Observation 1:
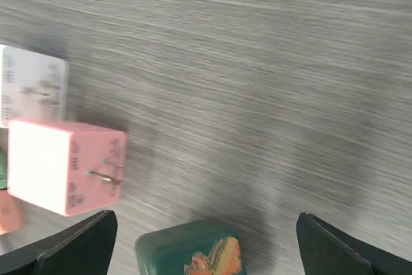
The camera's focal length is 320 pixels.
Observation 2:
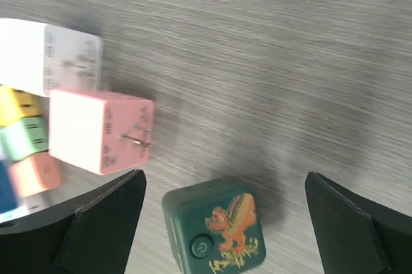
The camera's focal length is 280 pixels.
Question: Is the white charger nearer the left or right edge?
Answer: Left.

